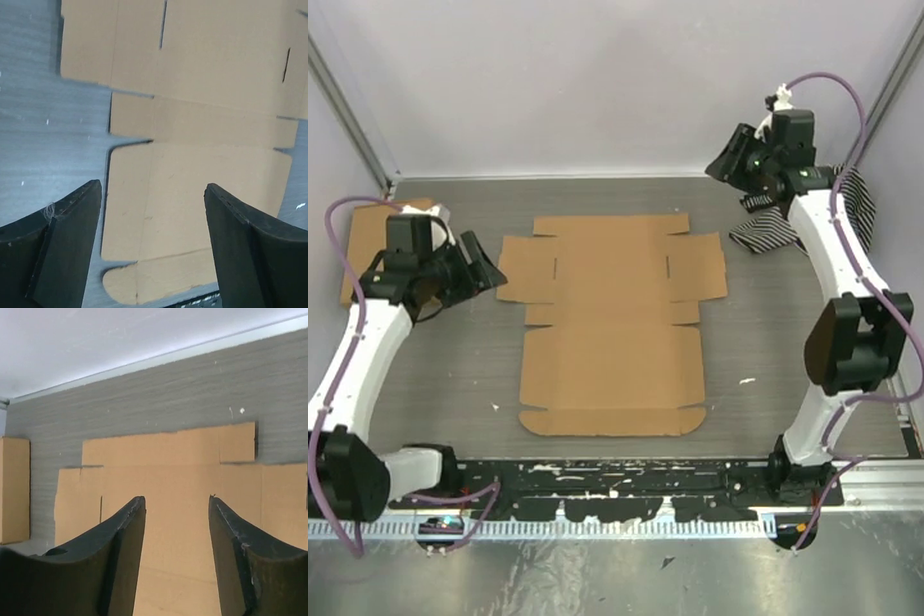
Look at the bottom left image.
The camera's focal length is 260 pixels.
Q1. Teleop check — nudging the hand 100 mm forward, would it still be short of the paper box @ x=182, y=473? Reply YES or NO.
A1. YES

